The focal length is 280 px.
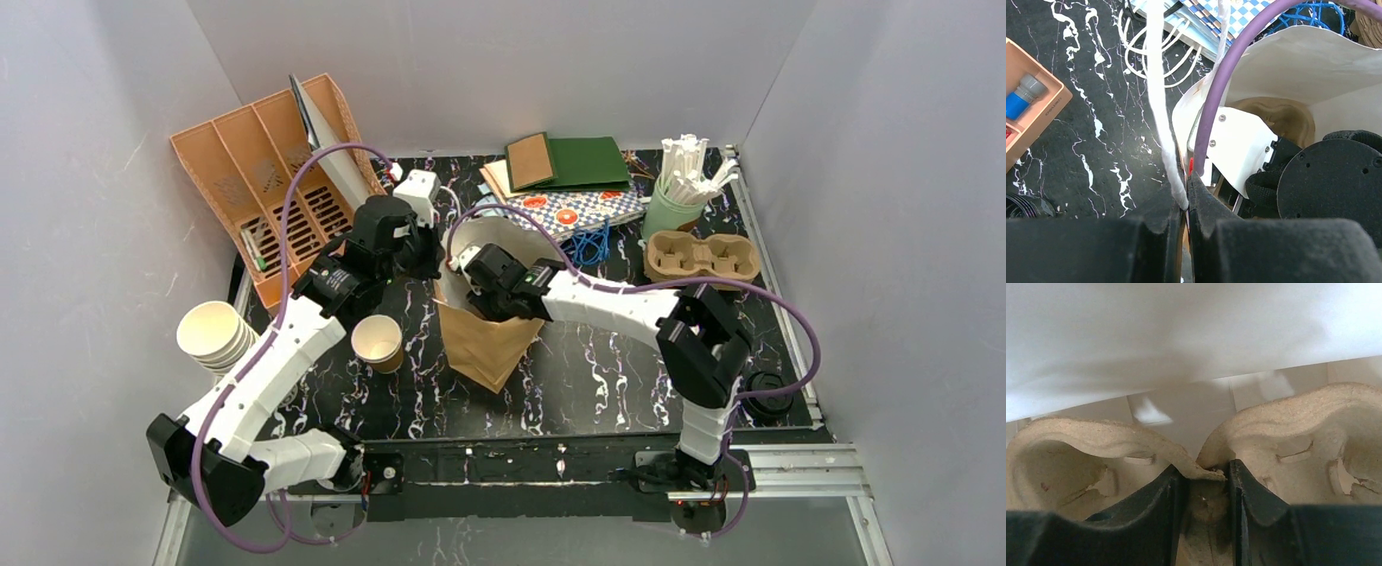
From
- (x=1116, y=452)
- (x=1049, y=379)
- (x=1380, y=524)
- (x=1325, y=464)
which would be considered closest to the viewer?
(x=1380, y=524)

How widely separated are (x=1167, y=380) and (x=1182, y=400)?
0.056 feet

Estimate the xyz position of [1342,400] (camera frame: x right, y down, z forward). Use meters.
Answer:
(0.067, -0.011, 0.121)

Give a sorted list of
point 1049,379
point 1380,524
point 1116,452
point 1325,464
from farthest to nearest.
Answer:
point 1049,379
point 1325,464
point 1116,452
point 1380,524

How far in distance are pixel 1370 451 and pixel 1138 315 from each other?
0.142 meters

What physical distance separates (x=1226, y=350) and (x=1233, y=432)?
58 millimetres

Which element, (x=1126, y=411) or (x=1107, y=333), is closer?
(x=1107, y=333)

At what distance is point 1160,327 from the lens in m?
0.162

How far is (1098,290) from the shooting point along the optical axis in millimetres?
157

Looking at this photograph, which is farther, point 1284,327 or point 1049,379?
point 1049,379

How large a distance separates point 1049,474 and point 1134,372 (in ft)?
0.247

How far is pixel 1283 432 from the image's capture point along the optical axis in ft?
0.418

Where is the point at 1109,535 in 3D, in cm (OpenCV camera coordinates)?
(-1.4, 1.8, 4.7)

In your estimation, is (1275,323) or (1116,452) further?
(1275,323)

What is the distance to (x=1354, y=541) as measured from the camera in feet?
0.096

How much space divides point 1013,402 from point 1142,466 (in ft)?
0.305

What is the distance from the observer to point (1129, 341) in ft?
0.555

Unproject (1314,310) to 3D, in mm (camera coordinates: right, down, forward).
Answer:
(65, -62, 147)

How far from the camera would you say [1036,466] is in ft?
0.490

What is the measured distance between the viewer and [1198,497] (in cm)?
12.9

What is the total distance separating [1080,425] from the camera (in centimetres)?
12.9

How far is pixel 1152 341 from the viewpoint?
167mm
